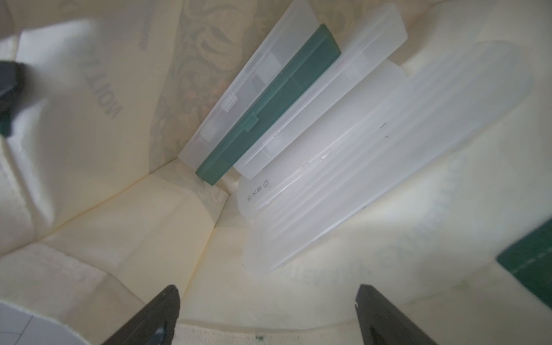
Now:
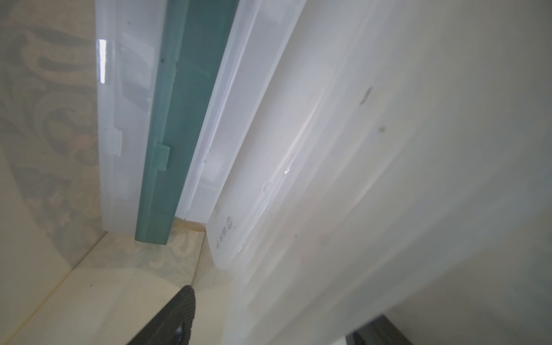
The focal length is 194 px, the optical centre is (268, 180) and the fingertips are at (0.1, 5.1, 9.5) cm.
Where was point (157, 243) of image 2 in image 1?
[207, 182]
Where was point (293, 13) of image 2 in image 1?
[357, 80]
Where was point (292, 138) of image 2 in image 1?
[333, 143]
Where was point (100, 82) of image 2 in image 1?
[243, 69]
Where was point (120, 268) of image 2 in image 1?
[180, 186]
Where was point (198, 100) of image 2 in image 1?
[289, 100]
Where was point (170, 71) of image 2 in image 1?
[283, 80]
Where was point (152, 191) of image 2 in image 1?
[230, 142]
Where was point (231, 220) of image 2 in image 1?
[268, 181]
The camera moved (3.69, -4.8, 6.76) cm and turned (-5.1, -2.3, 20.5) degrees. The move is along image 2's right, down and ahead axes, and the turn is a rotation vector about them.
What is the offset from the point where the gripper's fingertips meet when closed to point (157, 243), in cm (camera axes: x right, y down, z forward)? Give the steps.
In image 1: (207, 182)
Lens distortion: small
With the camera's turn undone = (207, 182) rotated by (5.1, 2.3, -20.5) degrees = (217, 185)
Parallax in x = 217 - 157 = 60 px
Pixels from centre = 217 - 268 = -51 px
Depth = (focal length · move right - pixels from centre · move ahead) / parallax = (194 · 3.69 - (-51) · 6.76) / 60 = (715.86 - (-344.76)) / 60 = 1060.62 / 60 = 17.7 cm
Right of the camera ≈ -10.2 cm
Down from the camera ≈ 5.4 cm
From the fingertips = (right, down, depth) - fingertips = (-10.2, 5.4, 17.7) - (0.1, 5.1, 9.5) = (-10.3, 0.3, 8.2) cm
Between the fingers? no
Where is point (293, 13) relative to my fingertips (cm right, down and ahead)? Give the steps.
In image 1: (357, 80)
Lens distortion: small, but non-square pixels can throw off triangulation
Estimated depth ≈ 9.1 cm
Right of the camera ≈ 1.2 cm
Down from the camera ≈ -7.3 cm
From the fingertips = (right, down, depth) - fingertips = (1.2, -7.3, 9.1) - (0.1, 5.1, 9.5) = (1.1, -12.4, -0.4) cm
Between the fingers? no
